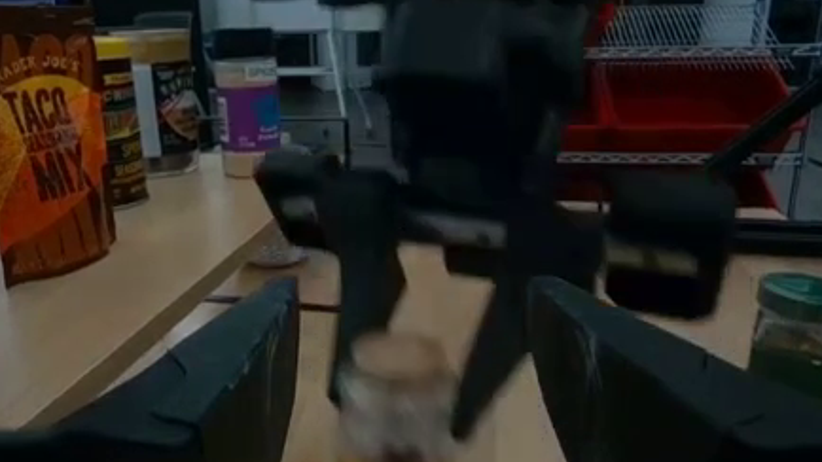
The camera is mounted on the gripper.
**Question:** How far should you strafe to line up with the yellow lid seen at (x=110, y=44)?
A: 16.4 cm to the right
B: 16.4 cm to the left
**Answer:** B: 16.4 cm to the left

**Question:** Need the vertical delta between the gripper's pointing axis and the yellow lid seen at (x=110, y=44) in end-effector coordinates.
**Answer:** 1.7 cm up

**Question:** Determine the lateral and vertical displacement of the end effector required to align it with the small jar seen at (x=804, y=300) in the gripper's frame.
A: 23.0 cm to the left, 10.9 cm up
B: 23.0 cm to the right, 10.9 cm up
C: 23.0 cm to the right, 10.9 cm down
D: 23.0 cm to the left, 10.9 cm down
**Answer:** C: 23.0 cm to the right, 10.9 cm down

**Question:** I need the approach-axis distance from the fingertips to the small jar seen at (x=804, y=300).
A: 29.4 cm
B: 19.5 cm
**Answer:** B: 19.5 cm

